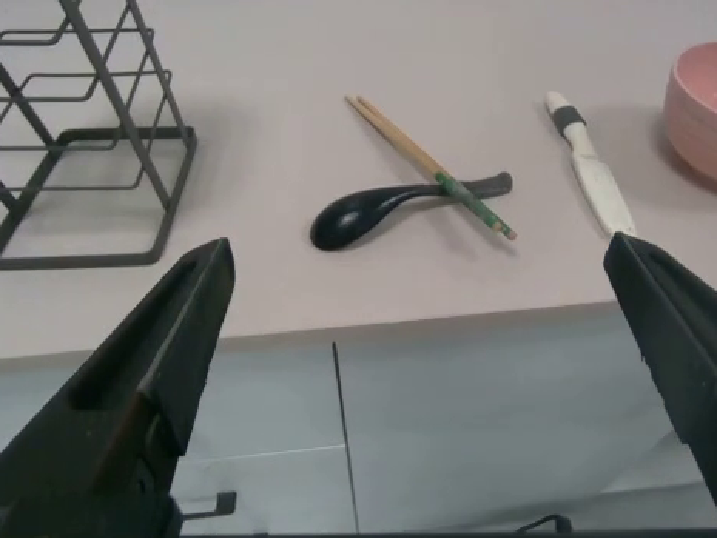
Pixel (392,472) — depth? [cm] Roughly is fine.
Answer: ~59 centimetres
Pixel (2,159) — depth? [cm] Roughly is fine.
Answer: ~43 centimetres
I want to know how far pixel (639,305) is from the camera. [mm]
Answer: ~108 millimetres
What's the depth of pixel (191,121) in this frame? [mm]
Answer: ~462 millimetres
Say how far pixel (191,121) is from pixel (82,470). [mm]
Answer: ~439 millimetres
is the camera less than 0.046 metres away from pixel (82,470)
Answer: no
